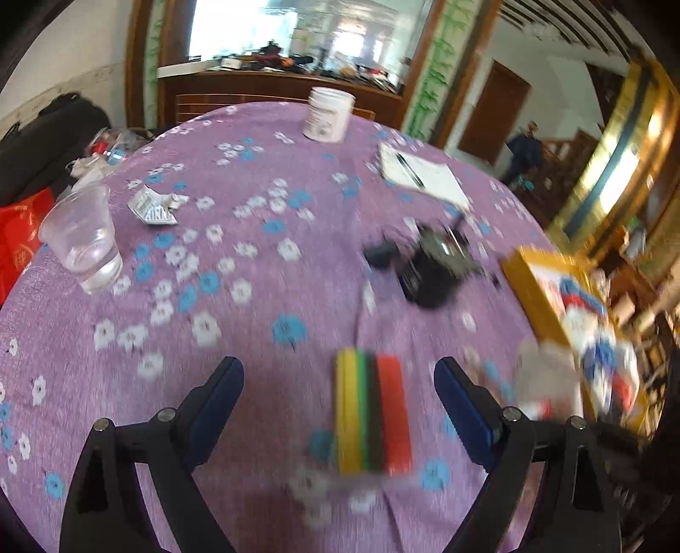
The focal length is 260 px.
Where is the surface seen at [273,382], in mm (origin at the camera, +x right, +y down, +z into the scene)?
(-44, 64, 162)

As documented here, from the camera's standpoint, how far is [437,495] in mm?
124

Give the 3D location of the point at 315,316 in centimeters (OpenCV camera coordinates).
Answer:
(-1.9, 2.3, 20.4)

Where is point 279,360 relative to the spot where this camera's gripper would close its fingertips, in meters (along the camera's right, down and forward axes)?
(-0.041, 0.016, 0.042)

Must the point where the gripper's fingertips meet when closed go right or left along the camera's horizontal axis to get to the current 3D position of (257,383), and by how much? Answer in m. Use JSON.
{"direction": "left", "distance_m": 0.054}

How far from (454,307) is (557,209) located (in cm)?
326.4

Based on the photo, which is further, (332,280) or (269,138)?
(269,138)

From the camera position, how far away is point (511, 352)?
22.6 centimetres

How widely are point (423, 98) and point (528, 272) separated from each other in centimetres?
123.1

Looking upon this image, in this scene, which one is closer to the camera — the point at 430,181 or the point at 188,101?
the point at 430,181

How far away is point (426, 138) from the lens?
1.210 meters

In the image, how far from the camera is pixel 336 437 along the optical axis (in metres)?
0.143

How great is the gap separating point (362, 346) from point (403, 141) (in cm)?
58.8

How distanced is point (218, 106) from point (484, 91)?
462.2cm

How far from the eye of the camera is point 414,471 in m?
0.135

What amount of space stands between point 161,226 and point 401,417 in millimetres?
283

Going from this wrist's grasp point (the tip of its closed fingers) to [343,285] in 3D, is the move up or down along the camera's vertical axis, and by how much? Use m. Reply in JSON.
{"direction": "up", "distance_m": 0.036}

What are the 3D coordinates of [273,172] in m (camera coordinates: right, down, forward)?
(-0.095, -0.164, 0.343)

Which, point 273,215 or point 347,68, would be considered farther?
point 347,68

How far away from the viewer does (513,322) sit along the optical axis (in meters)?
0.257

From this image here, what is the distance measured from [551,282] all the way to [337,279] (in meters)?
0.362

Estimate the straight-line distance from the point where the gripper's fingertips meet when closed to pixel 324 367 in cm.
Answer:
5.3

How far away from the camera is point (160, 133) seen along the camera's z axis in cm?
87.3

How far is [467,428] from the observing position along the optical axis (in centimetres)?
7.4

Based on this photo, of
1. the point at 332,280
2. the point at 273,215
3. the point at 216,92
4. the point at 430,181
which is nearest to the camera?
the point at 332,280

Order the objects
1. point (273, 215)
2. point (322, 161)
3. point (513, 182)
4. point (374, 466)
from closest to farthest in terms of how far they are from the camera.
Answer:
point (374, 466)
point (273, 215)
point (322, 161)
point (513, 182)

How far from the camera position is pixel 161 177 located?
0.922 feet
